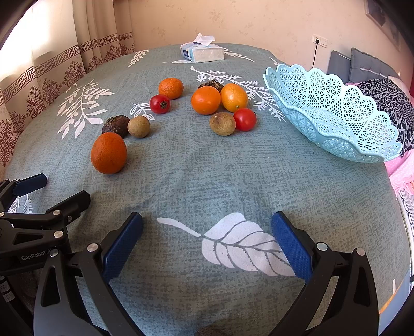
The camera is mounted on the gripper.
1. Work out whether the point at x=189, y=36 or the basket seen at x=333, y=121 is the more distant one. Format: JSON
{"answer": "point at x=189, y=36"}
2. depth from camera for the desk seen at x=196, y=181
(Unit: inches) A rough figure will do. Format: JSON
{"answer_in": 5}
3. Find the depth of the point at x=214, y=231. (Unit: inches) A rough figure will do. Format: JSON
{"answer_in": 4}
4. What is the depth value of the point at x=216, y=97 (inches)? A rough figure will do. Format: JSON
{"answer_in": 7}
